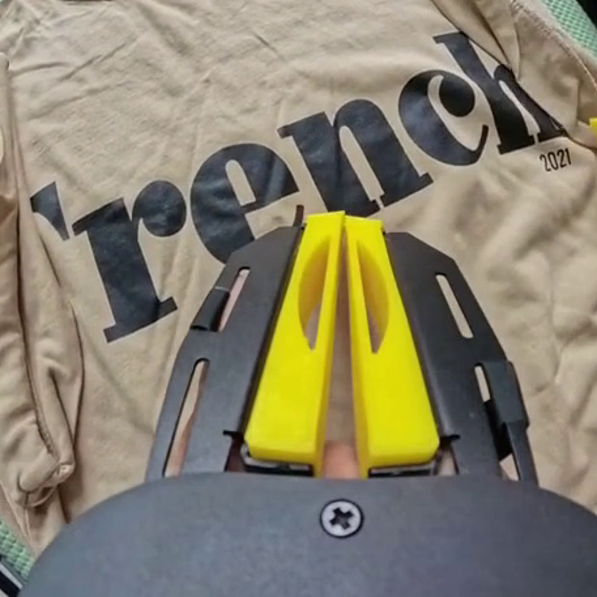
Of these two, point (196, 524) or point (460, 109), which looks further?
point (460, 109)

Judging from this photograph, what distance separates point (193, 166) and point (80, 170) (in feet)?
0.25

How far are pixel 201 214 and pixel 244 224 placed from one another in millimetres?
26

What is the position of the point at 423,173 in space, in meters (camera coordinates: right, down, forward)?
(0.080, -0.080, 0.217)

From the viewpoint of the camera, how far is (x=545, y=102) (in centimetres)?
21.9

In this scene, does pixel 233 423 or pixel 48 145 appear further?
pixel 48 145

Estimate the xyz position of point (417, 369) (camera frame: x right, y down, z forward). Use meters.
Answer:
(0.026, 0.016, 0.078)

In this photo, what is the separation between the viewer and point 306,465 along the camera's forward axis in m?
0.07

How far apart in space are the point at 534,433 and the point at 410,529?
0.21 metres

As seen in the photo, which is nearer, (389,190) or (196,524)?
(196,524)

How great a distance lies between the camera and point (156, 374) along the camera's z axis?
7.87 inches

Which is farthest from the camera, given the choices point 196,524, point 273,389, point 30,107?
point 30,107

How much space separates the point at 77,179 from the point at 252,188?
0.370 ft

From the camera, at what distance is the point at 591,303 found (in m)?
0.21

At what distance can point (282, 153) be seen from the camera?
0.702 feet

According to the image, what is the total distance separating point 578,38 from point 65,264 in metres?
0.47

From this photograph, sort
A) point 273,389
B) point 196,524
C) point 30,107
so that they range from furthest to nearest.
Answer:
point 30,107
point 273,389
point 196,524

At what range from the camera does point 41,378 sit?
7.58 inches

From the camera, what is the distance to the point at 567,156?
0.712 ft

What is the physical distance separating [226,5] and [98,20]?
3.99 inches

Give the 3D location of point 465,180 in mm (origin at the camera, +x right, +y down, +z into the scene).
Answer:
(110, -76, 217)

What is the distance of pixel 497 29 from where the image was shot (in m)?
0.21

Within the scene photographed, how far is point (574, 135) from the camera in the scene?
0.712 ft
